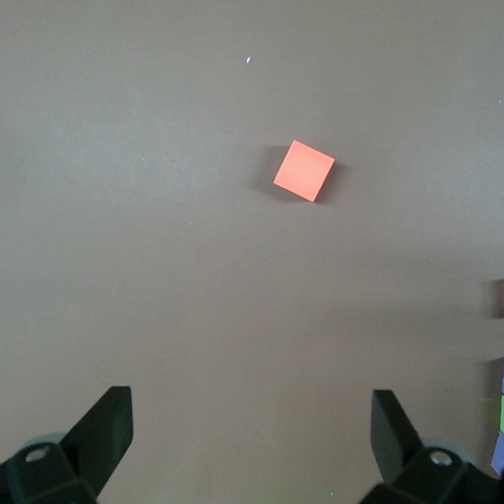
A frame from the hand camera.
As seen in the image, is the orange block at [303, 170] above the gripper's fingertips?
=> yes
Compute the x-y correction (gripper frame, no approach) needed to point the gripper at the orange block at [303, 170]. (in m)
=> right: 0.043, up: 0.142
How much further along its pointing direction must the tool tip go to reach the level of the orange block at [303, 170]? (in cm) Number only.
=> 38.6
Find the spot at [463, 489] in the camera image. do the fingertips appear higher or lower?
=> higher
